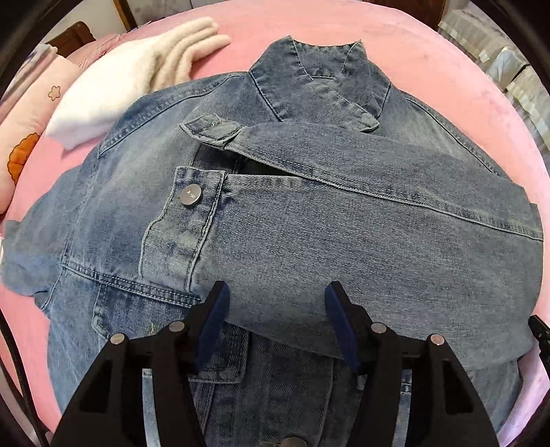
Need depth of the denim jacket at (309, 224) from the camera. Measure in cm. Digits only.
11.6
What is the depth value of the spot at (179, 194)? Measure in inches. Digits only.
4.9
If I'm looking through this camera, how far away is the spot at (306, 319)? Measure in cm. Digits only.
10.4
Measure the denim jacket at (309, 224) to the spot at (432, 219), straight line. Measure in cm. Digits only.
8.4
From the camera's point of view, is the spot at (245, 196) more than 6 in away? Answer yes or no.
No
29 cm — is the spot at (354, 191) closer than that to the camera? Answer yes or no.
Yes
